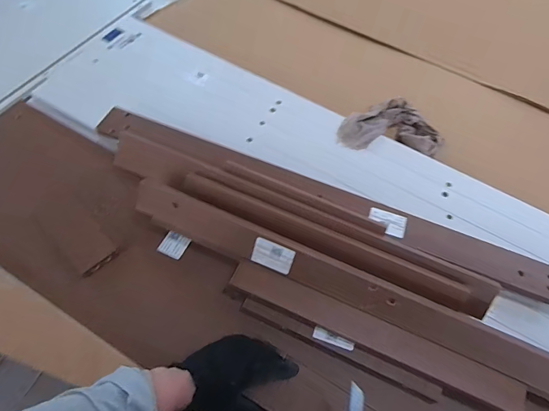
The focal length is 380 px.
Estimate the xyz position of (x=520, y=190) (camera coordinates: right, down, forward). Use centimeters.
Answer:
(98.6, -6.0, 147.8)

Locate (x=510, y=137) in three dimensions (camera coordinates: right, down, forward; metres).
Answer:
(0.935, -0.270, 1.463)

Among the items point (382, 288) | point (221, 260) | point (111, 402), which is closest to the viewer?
point (111, 402)

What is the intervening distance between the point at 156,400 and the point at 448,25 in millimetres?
1524

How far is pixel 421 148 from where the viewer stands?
2.479 feet

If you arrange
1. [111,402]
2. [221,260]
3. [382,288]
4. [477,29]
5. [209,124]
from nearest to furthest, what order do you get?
[111,402], [382,288], [221,260], [209,124], [477,29]

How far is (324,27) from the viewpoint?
137.5cm

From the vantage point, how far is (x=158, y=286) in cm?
61.0

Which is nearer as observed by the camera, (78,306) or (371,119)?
(78,306)

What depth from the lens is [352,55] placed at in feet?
4.83

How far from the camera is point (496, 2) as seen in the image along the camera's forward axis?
4.352ft

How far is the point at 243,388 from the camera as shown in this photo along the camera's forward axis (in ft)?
1.59

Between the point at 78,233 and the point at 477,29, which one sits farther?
the point at 477,29

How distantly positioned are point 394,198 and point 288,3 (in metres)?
0.88

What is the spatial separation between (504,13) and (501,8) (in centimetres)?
1.9

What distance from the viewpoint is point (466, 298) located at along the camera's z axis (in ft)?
1.74

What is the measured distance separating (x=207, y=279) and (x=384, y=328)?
0.929 feet

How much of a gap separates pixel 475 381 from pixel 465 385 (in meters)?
0.01

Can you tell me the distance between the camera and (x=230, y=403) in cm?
47.8

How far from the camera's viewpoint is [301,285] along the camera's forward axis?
0.56 meters

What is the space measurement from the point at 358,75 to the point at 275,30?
393 mm

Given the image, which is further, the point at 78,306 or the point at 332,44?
the point at 332,44

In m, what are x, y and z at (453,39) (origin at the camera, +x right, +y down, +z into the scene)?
(0.683, -0.632, 1.414)
